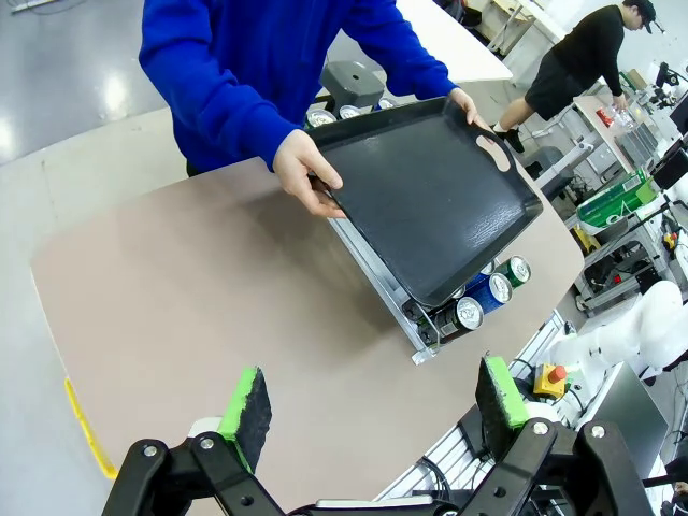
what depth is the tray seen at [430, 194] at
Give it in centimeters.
Its depth is about 58.5cm.
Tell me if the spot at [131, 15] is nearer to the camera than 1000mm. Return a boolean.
false
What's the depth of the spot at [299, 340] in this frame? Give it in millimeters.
Its depth is about 576mm.
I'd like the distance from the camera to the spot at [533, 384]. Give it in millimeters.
896mm, roughly.
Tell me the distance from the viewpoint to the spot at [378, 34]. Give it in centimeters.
The camera is 68.5cm from the spot at [378, 34].
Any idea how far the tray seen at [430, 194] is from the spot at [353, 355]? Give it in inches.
Somewhere around 10.9in.
